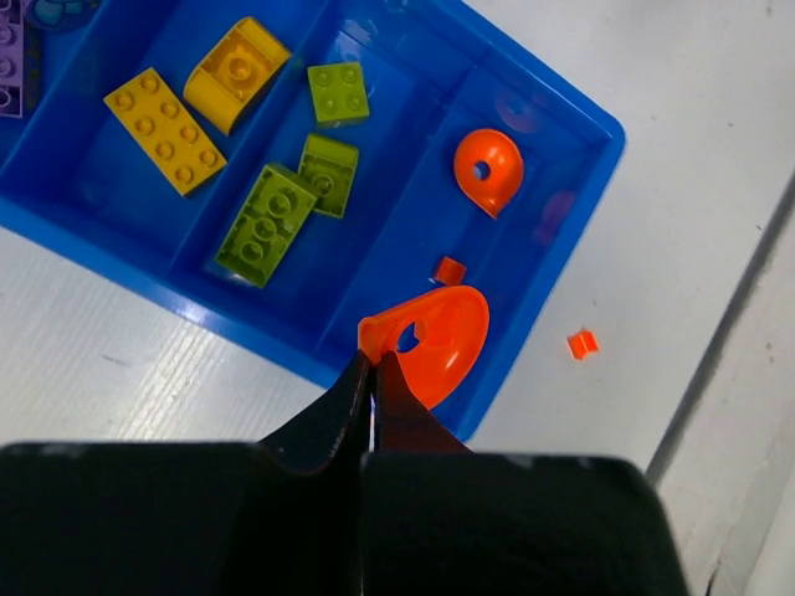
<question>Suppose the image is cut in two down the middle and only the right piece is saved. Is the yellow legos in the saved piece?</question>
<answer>No</answer>
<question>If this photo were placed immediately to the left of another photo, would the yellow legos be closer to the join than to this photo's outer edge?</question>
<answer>No</answer>
